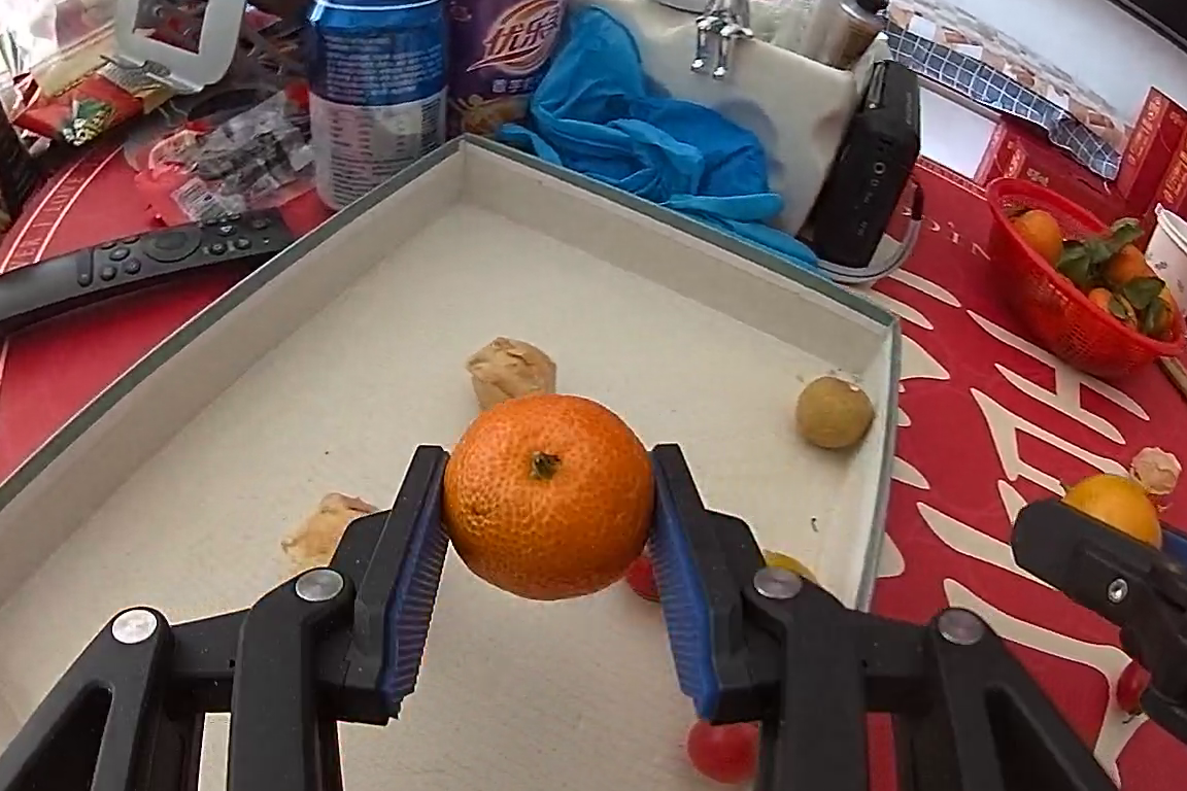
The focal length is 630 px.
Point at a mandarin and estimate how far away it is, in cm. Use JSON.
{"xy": [548, 494], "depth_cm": 9.7}
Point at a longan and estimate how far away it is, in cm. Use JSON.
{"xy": [835, 412], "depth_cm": 20.1}
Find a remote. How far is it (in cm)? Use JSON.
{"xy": [129, 273], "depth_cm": 21.8}
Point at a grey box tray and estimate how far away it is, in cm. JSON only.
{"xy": [397, 314], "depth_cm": 23.7}
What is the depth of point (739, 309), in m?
0.257
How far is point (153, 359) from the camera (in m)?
0.163
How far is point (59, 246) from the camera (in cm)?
25.1
